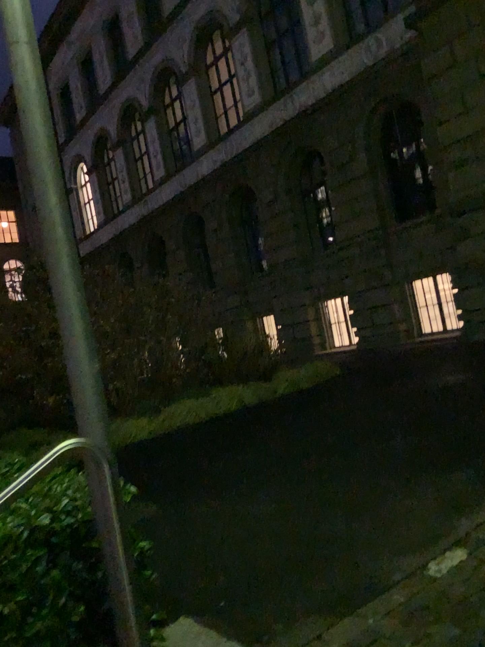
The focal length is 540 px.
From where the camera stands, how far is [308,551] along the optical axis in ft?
9.29

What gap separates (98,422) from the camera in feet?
5.83

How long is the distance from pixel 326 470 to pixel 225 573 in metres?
1.75

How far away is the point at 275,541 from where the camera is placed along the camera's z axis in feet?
10.1

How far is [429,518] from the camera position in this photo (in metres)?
2.93

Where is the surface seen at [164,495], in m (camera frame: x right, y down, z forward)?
(-0.67, 1.55, 4.67)

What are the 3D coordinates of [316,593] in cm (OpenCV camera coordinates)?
(32, 121, 234)

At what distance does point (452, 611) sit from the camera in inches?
79.0

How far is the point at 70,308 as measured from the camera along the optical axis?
6.34 ft

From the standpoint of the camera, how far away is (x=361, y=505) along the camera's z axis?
132 inches

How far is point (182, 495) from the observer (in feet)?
14.9

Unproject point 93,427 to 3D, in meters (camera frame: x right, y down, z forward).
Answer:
(-0.48, 0.36, 1.73)

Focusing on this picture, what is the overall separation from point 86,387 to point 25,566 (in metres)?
0.77

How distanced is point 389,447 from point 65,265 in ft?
11.4

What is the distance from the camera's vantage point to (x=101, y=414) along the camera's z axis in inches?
72.5
